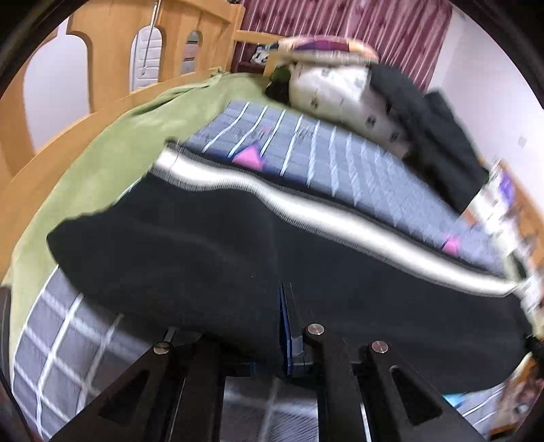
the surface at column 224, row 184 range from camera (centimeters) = 21
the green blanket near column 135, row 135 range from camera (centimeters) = 28
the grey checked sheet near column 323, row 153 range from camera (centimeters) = 39
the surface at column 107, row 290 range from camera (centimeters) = 10
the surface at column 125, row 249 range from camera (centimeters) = 12
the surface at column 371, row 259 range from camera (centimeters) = 22
